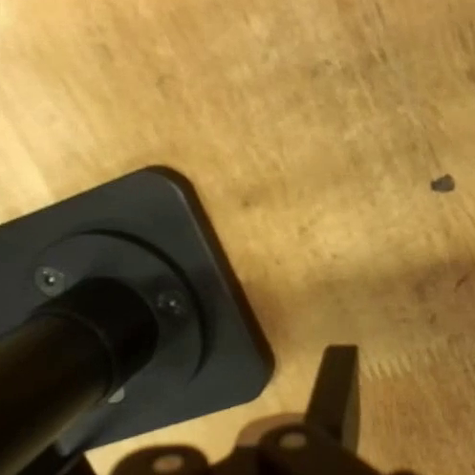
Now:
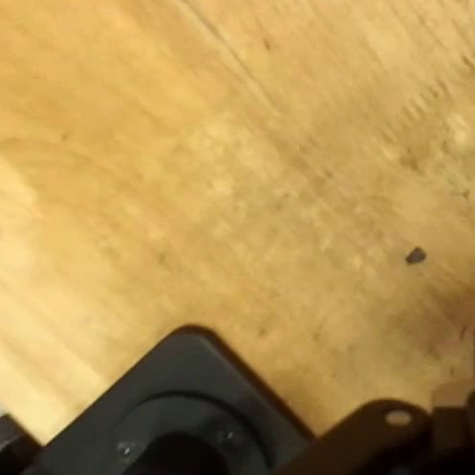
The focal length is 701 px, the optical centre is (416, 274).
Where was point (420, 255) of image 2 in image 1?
[447, 184]
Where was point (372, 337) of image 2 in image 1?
[362, 252]
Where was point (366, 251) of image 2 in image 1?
[392, 158]
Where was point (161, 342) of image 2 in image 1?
[129, 175]
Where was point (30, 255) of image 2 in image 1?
[7, 19]
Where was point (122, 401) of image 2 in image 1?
[64, 222]
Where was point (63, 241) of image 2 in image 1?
[52, 17]
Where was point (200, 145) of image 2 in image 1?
out of view
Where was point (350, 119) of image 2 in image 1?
[430, 5]
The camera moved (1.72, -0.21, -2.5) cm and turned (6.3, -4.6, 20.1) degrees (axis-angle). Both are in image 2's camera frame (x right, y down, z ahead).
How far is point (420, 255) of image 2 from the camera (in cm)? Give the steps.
In image 1: (447, 184)
Lens distortion: small
Corrected for the turn = (447, 184) rotated by (-6.3, 4.6, -20.1) degrees = (483, 245)
Parallax in x = 483 - 420 = 63 px
Pixels from centre = 483 - 416 = 67 px
Depth = (focal length * move right - pixels from centre * move ahead) / parallax = (701 * 1.72 - 67 * (-2.5)) / 63 = (1205.72 - (-167.5)) / 63 = 1373.22 / 63 = 21.8 cm
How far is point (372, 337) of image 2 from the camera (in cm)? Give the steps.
In image 1: (362, 252)
Lens distortion: small
Corrected for the turn = (362, 252) rotated by (-6.3, 4.6, -20.1) degrees = (426, 338)
Parallax in x = 426 - 372 = 54 px
Pixels from centre = 426 - 416 = 10 px
Depth = (focal length * move right - pixels from centre * move ahead) / parallax = (701 * 1.72 - 10 * (-2.5)) / 54 = (1205.72 - (-25)) / 54 = 1230.72 / 54 = 22.8 cm
